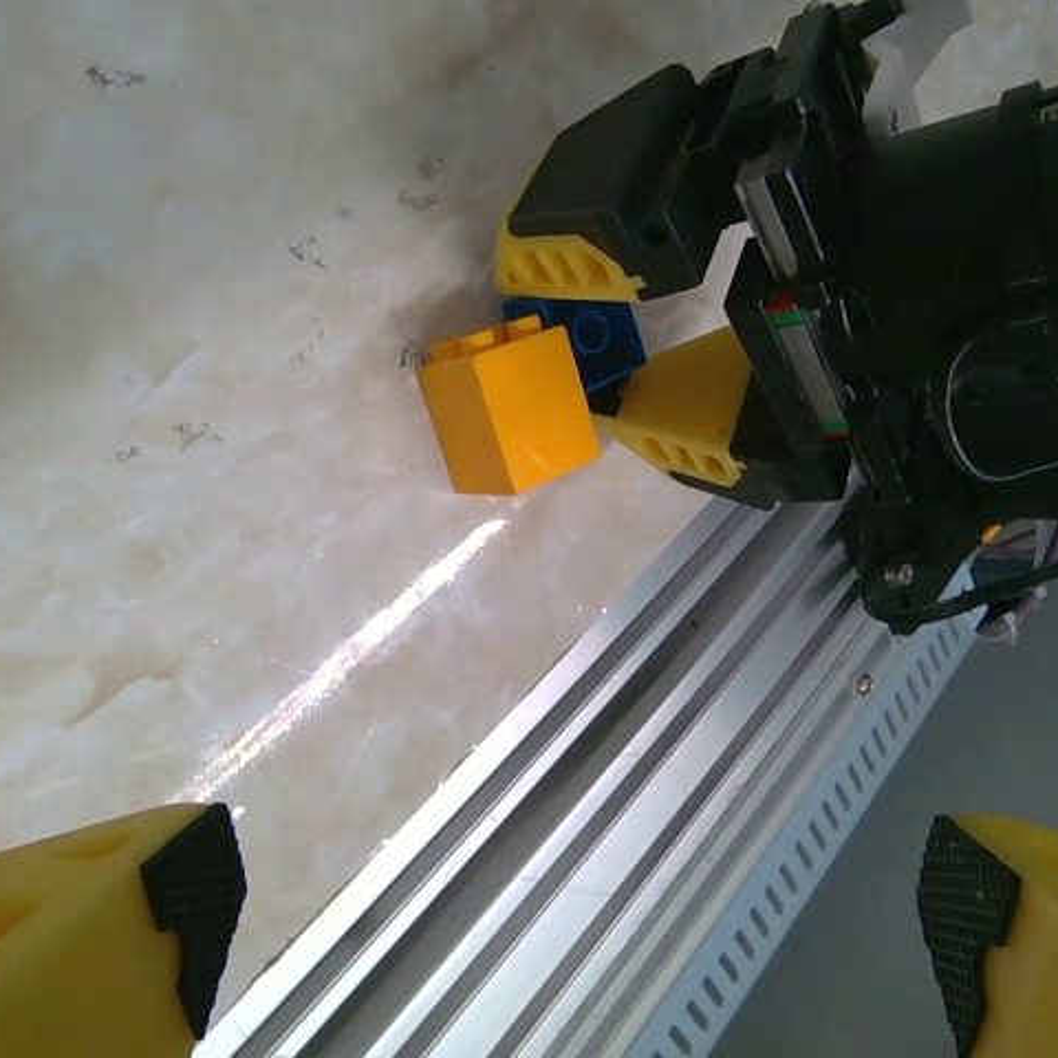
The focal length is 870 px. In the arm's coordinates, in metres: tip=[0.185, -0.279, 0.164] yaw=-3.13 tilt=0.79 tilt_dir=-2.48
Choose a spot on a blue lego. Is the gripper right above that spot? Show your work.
Blue lego: at (605, 340)
Going straight down, the gripper lands at: (191, 667)
Error right in the picture: about 0.106 m
Error up in the picture: about 0.090 m
Picture right, in the arm's axes = (cos(yaw), sin(yaw)) = (cos(-3.13), sin(-3.13)) = (-1.000, -0.012)
Picture up, in the arm's axes = (-sin(yaw), cos(yaw)) = (0.012, -1.000)
Move = error right * picture right + error up * picture up = 0.106 * (-1.000, -0.012) + 0.090 * (0.012, -1.000) = (-0.105, -0.091) m
New position = tip + move = (0.185, -0.279) + (-0.105, -0.091) = (0.080, -0.370) m
Distance to move = sqrt((-0.105)^2 + (-0.091)^2) = 0.139 m
Lined up (within 0.02 m)? 0.139 >= 0.02, so no
